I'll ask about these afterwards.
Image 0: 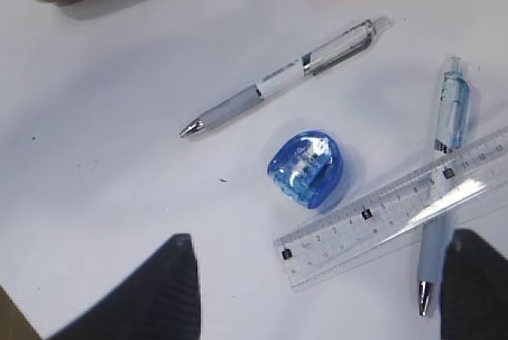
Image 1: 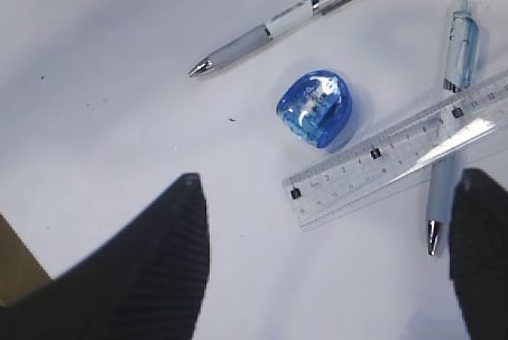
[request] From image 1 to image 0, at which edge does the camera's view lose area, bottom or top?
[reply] Bottom.
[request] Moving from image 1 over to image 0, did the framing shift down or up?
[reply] Up.
